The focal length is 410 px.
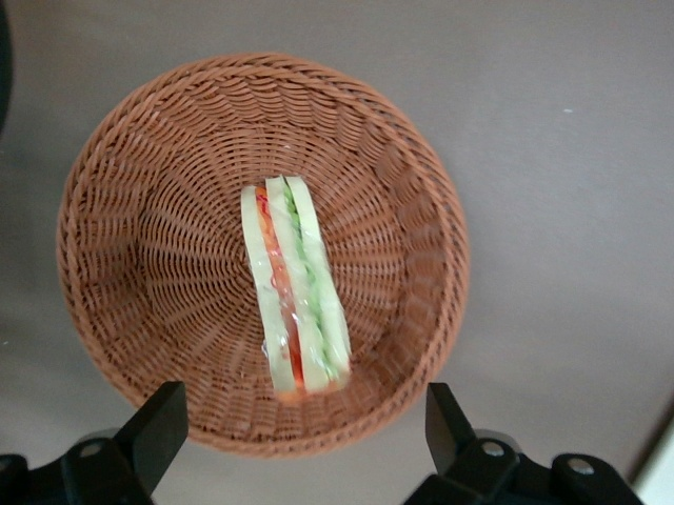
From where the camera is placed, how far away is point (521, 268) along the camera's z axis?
1.086 ft

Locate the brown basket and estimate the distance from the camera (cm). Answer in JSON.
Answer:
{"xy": [126, 159], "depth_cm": 29.2}

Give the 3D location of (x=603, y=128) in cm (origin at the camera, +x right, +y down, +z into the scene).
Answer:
(19.9, -9.7, 30.5)

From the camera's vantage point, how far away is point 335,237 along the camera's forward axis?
1.030 feet

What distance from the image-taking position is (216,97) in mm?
278

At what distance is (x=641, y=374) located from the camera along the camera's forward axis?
0.34m

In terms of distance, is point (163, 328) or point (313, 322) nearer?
point (313, 322)

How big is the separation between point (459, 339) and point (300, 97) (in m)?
0.23

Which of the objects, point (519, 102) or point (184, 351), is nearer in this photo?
point (519, 102)

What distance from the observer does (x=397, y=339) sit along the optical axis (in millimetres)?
319

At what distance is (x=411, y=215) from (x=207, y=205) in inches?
6.16

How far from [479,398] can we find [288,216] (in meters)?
0.23

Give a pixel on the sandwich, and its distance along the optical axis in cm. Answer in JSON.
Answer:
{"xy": [294, 287], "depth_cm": 25.2}

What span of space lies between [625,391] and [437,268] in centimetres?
21.7

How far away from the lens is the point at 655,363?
34.3 centimetres

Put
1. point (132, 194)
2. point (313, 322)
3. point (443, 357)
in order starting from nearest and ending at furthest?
1. point (313, 322)
2. point (443, 357)
3. point (132, 194)

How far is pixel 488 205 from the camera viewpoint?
32.2 cm

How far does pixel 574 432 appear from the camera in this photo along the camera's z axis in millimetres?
361

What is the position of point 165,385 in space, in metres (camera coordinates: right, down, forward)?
(-0.060, 0.044, 0.141)
